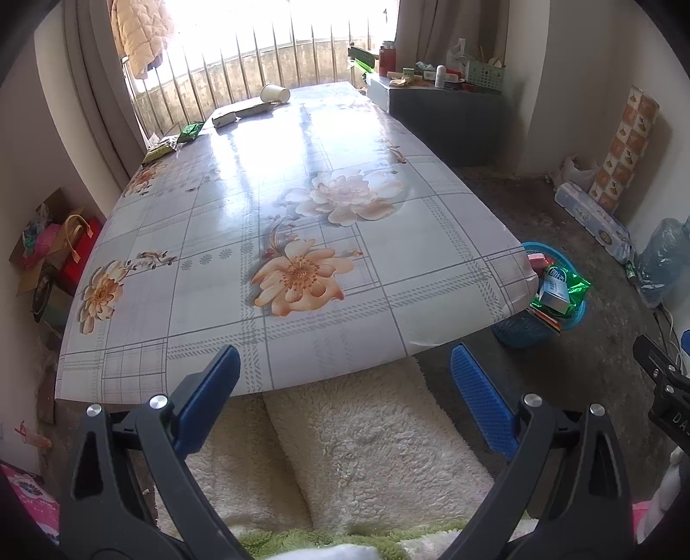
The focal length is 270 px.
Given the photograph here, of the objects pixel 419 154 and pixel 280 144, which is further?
pixel 280 144

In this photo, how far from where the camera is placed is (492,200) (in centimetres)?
100.8

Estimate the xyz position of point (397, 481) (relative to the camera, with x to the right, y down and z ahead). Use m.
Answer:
(0.038, 0.155, 0.153)

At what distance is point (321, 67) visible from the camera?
1.661 meters

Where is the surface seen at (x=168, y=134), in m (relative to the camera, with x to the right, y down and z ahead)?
(-1.382, -1.088, 1.487)

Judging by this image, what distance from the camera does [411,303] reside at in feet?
0.677

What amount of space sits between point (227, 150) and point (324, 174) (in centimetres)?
23.2

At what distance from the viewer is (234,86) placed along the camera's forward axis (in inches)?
63.89

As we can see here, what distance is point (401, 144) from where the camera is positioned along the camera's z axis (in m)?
0.366

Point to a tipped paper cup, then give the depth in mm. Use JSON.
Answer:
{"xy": [275, 93], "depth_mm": 674}

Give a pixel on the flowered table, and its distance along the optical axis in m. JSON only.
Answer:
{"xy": [302, 216], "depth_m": 0.280}

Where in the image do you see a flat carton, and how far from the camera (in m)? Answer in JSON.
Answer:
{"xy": [242, 111], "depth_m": 0.515}

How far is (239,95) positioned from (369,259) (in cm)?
227.9

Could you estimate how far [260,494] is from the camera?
17.2cm

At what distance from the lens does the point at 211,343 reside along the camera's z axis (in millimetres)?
197

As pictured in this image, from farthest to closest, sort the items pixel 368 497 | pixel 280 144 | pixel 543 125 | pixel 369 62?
pixel 369 62 → pixel 543 125 → pixel 280 144 → pixel 368 497

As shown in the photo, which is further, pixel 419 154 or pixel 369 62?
pixel 369 62

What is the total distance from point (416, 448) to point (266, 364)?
132 mm

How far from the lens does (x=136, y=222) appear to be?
0.312 metres

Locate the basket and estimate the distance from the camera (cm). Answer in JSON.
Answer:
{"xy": [524, 330], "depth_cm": 53.7}

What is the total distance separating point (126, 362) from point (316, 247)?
229mm
